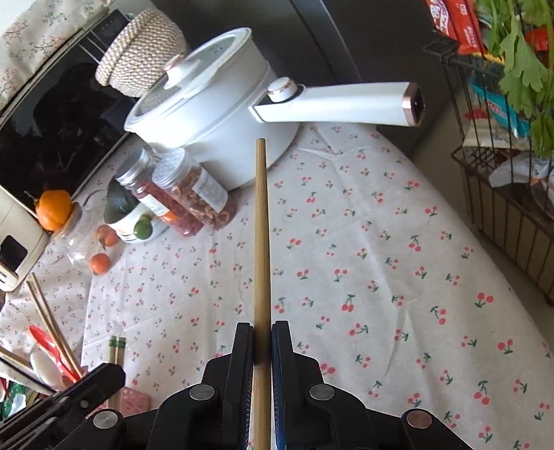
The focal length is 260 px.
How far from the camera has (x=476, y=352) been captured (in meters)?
0.188

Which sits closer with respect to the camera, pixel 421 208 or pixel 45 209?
pixel 421 208

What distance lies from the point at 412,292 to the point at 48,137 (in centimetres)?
69.5

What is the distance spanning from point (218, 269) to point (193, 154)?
15.5 cm

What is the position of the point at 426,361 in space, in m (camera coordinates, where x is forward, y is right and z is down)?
(0.208, 0.120, 0.105)

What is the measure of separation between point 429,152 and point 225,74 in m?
0.565

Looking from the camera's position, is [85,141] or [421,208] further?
[85,141]

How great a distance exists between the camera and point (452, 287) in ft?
0.759

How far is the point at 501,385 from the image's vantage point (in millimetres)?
161

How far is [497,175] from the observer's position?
0.342 meters

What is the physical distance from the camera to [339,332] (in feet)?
0.875

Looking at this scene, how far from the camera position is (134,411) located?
0.291 metres

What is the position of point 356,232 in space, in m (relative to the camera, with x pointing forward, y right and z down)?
(0.324, 0.085, 0.007)

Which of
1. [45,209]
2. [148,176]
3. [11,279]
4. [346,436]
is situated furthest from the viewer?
[11,279]

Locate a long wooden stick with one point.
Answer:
[261,237]

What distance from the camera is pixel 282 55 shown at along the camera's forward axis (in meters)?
0.615

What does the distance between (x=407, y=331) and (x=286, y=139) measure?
316mm

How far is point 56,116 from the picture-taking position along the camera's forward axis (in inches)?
19.78
